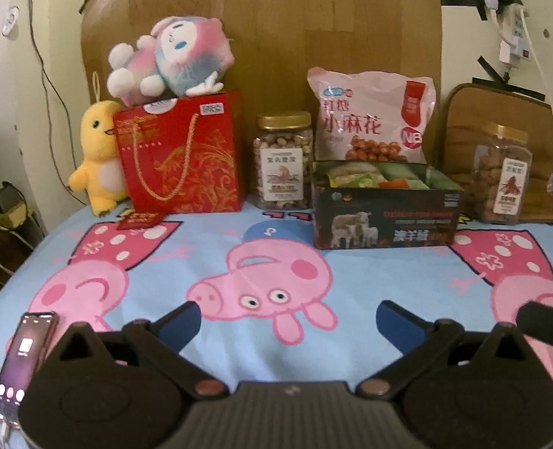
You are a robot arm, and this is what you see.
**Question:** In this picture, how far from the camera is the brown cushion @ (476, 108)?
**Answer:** 16.4 in

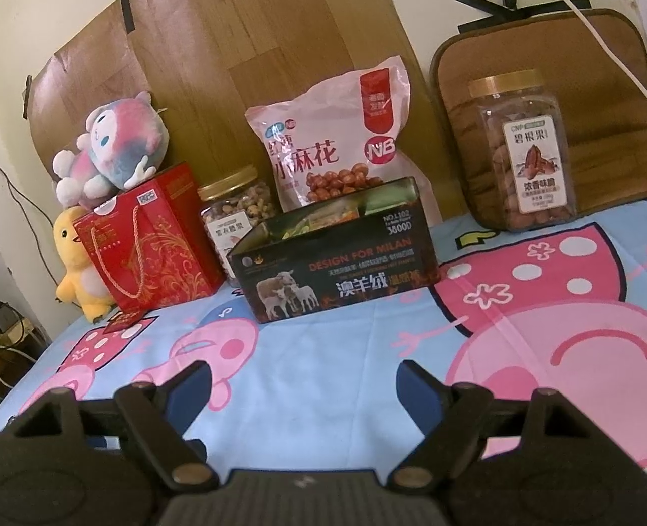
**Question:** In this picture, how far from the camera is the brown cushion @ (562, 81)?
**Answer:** 15.8 in

